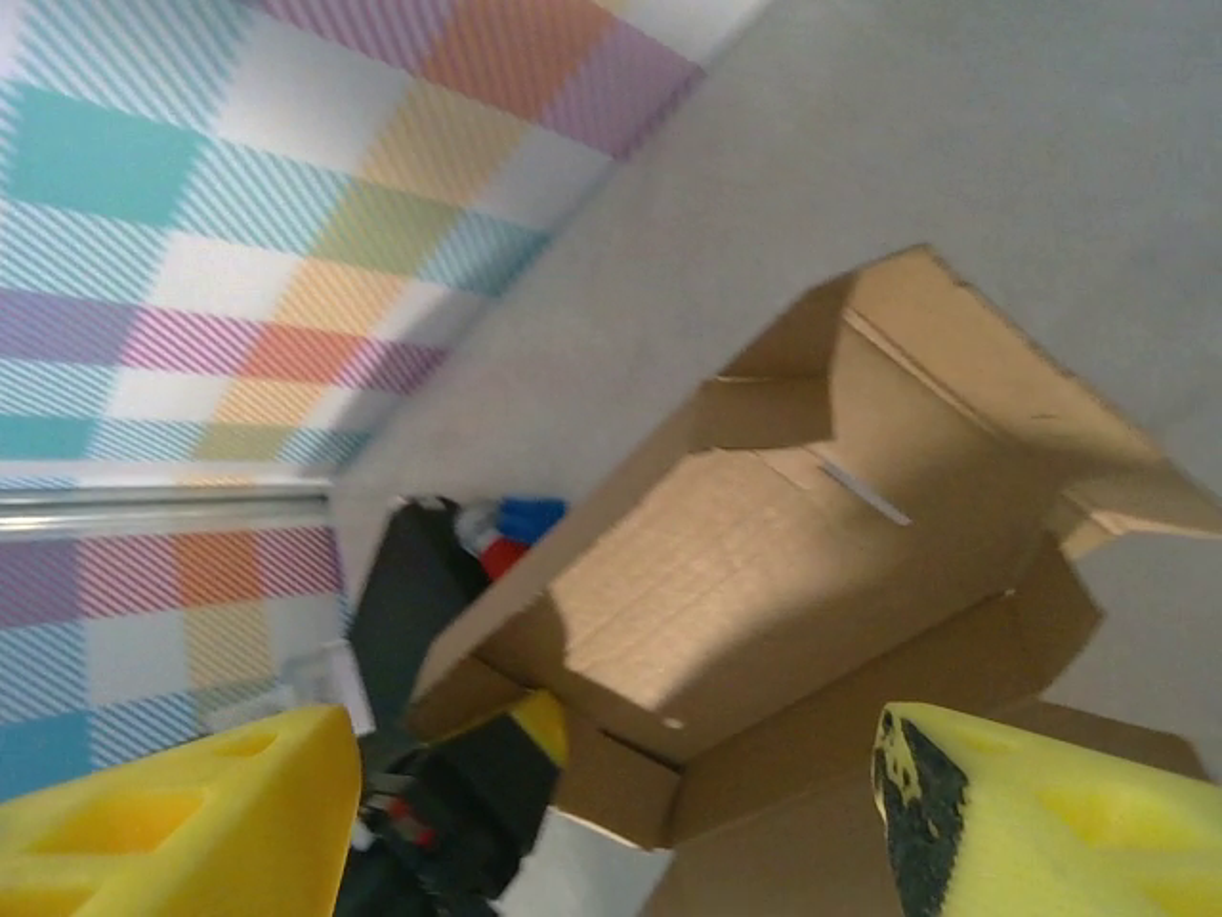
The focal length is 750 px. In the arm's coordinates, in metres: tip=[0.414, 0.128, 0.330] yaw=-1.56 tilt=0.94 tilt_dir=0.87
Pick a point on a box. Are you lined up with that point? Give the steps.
Box: pixel (846, 533)
Going straight down, the gripper lands at: (1084, 609)
Error right in the picture ≈ -0.069 m
Error up in the picture ≈ 0.024 m
Picture right, in the arm's axes = (cos(yaw), sin(yaw)) = (cos(-1.56), sin(-1.56)) = (0.011, -1.000)
Picture up, in the arm's axes = (-sin(yaw), cos(yaw)) = (1.000, 0.011)
Move = error right · picture right + error up · picture up = -0.069 · (0.011, -1.000) + 0.024 · (1.000, 0.011) = (0.023, 0.069) m
Goal = tip + move = (0.414, 0.128) + (0.023, 0.069) = (0.437, 0.197) m
Distance to move = √(0.023² + 0.069²) = 0.073 m
Lined up (within 0.02 m)? 0.073 ≥ 0.02, so no
